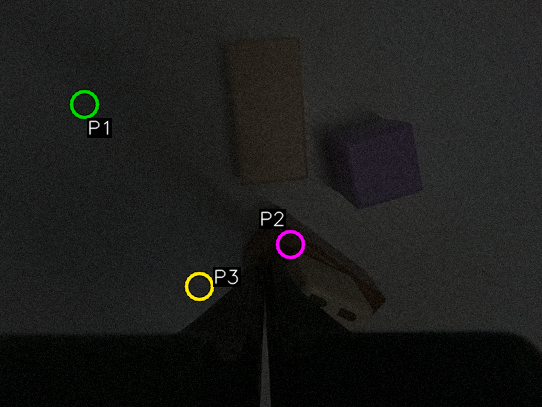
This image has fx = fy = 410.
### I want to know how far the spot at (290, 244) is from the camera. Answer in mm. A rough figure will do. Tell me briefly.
Depth: 168 millimeters.

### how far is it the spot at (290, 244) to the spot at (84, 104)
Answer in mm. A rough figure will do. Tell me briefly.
My estimate is 106 millimeters.

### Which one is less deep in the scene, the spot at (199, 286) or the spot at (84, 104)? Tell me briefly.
The spot at (84, 104) is nearer the lens.

